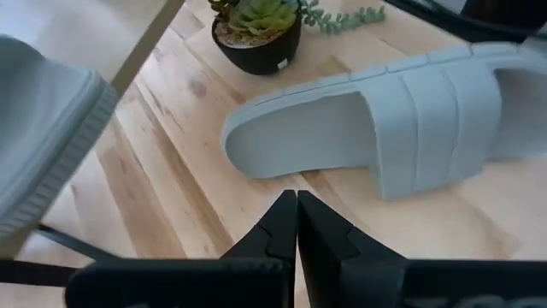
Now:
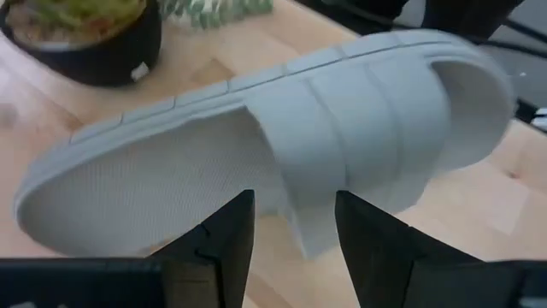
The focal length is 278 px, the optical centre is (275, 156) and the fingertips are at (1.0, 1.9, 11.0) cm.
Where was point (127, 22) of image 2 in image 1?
[283, 31]
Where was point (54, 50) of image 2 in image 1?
[240, 48]
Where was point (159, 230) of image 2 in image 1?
[298, 165]
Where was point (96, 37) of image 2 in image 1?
[264, 41]
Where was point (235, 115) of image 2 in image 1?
[352, 96]
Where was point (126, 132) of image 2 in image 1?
[285, 100]
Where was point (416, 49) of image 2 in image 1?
[485, 59]
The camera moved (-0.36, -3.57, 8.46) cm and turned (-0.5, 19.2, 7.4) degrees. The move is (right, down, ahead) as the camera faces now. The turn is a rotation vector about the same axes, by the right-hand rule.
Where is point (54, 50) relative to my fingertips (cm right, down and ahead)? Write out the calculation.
Same point in image 1: (240, 48)
Lens distortion: small
Without the rotation = (240, 48) rotated by (0.5, -19.2, -7.4) degrees = (121, 45)
Disparity in x = 121 - 54 = 67 px
Pixels from centre = 121 - 275 = -154 px
Depth = (focal length * move right - pixels from centre * move ahead) / disparity = (278 * (-0.36) - (-154) * 8.46) / 67 = (-100.08 - (-1302.84)) / 67 = 1202.76 / 67 = 18.0 cm
Right of the camera ≈ -14.6 cm
Down from the camera ≈ -7.0 cm
Offset = (right, down, depth) - fingertips = (-14.6, -7.0, 18.0) - (1.0, 1.9, 11.0) = (-15.6, -8.9, 7.0) cm
Between the fingers? no
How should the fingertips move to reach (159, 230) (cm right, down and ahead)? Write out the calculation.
Same point in image 1: (298, 165)
Lens distortion: small
Without the rotation = (298, 165) rotated by (0.5, -19.2, -7.4) degrees = (204, 166)
Disparity in y = 166 - 230 = -64 px
Pixels from centre = 166 - 156 = 10 px
Depth = (focal length * move down - pixels from centre * move ahead) / disparity = (278 * (-3.57) - 10 * 8.46) / (-64) = (-992.46 - 84.6) / (-64) = -1077.06 / (-64) = 16.8 cm
Right of the camera = (x - centre x) * depth / focal length = (159 - 275) * 16.8 / 278 = -7.0 cm
Down from the camera = (y - centre y) * depth / focal length = (230 - 156) * 16.8 / 278 = 4.5 cm
Offset = (right, down, depth) - fingertips = (-7.0, 4.5, 16.8) - (1.0, 1.9, 11.0) = (-8.0, 2.6, 5.8) cm
Between the fingers? no
